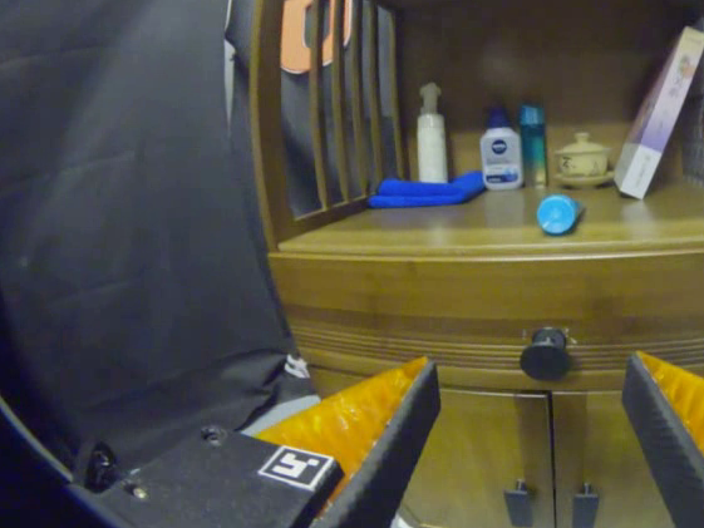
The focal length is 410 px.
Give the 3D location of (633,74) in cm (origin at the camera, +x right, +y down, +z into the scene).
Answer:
(39.0, -32.3, 42.2)

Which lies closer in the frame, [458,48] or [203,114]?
[458,48]

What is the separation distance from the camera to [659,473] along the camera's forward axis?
0.073m

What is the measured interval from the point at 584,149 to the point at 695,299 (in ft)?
1.066

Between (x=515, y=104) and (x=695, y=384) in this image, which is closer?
(x=695, y=384)

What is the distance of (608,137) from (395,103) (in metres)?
0.357

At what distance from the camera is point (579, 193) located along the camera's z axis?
1.436ft

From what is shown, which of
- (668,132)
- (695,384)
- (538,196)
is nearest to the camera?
(695,384)

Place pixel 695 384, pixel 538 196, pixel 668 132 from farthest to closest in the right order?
pixel 538 196 > pixel 668 132 > pixel 695 384

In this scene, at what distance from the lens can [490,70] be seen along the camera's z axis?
0.546 m

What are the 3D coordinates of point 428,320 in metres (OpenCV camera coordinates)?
(0.064, 0.056, 0.345)

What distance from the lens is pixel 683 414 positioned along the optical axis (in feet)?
0.257

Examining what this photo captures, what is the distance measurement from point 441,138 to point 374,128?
4.28 inches

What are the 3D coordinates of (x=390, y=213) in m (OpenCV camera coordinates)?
(0.049, -0.072, 0.510)

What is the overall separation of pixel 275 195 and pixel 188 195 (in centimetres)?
84.1

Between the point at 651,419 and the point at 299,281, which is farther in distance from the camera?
the point at 299,281

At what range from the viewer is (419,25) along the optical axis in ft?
1.903

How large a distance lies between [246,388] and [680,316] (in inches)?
50.13

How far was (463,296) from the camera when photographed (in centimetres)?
31.7

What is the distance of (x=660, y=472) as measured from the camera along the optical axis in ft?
0.240

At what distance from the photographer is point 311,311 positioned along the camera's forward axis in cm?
42.2

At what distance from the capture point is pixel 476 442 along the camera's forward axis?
1.230ft

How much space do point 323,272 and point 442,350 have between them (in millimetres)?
137
